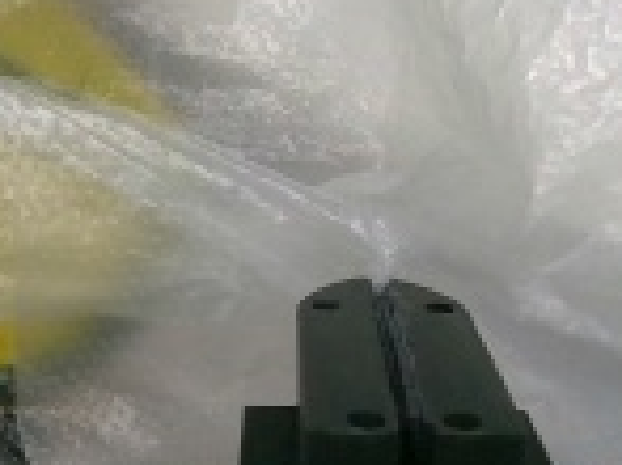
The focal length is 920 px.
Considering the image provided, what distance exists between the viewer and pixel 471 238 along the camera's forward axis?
0.187m

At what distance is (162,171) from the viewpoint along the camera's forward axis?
17.2cm

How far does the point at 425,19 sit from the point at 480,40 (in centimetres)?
1.3

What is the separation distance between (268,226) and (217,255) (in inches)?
0.44

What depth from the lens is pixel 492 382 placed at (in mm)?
89

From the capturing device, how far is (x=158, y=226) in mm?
173

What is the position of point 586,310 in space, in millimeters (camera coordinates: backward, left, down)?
(-179, -53, 15)

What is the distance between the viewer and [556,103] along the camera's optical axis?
7.44 inches

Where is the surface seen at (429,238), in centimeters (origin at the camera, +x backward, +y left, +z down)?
(-18.8, -2.4, 0.2)

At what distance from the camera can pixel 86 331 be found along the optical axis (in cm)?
17.5

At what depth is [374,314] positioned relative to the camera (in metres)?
0.117

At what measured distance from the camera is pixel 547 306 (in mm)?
180

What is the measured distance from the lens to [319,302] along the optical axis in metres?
0.125

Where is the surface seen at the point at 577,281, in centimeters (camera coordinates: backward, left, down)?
(-18.1, -5.2, 1.0)

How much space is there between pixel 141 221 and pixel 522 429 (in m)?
0.107
